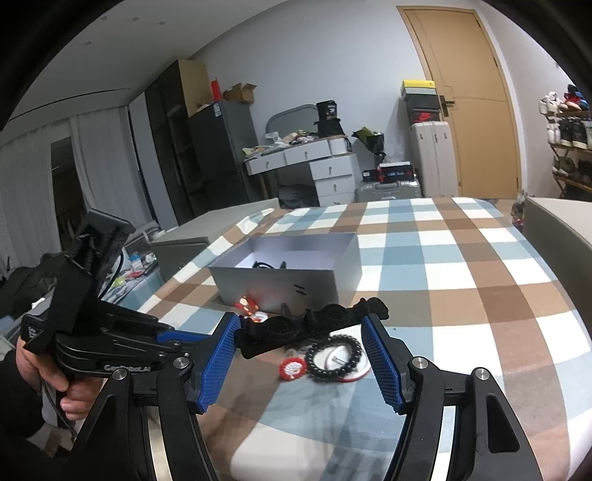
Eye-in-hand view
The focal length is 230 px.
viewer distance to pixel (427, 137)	128.8 cm
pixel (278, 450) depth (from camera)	11.8 cm
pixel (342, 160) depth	167.0 cm
